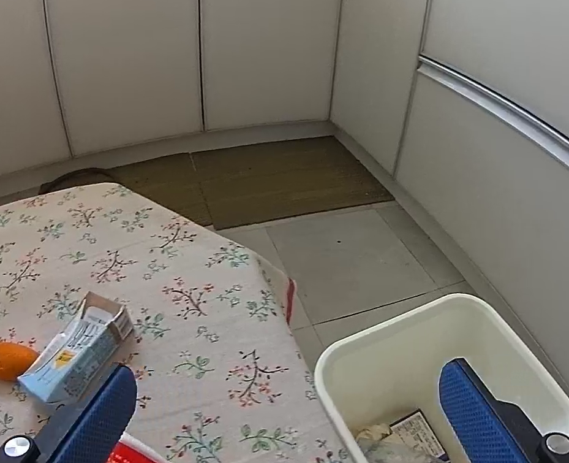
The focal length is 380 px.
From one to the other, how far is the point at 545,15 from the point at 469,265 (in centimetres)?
52.9

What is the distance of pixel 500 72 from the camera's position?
1.722 feet

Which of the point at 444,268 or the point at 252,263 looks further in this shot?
the point at 444,268

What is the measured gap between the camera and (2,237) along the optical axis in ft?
1.37

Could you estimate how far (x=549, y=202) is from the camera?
19.16 inches

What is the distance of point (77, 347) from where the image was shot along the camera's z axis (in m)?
0.28

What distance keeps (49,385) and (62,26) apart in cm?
89.2

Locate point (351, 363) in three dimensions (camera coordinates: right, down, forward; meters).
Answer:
(0.066, 0.128, 0.350)

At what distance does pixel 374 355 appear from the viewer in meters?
0.36

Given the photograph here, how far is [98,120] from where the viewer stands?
3.082 feet

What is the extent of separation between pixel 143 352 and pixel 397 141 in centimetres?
75.7

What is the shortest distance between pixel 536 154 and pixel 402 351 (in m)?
0.39

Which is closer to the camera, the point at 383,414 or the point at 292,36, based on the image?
the point at 383,414

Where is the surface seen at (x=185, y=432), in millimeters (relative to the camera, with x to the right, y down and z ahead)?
(-80, 158, 264)

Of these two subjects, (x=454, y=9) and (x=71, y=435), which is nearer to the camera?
(x=71, y=435)

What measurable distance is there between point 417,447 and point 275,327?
320 millimetres

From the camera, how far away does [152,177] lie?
1036 mm

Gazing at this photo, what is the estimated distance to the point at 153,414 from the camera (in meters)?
0.27

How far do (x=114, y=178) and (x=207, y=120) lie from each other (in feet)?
1.06

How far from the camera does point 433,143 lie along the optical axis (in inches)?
29.31

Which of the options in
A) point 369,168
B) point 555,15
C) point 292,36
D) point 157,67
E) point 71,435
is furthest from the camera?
point 369,168

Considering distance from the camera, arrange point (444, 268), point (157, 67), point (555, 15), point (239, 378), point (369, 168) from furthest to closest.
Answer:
point (369, 168) > point (157, 67) > point (444, 268) > point (555, 15) > point (239, 378)

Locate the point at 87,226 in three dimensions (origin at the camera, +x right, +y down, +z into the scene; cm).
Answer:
(-25.8, -1.0, 45.0)
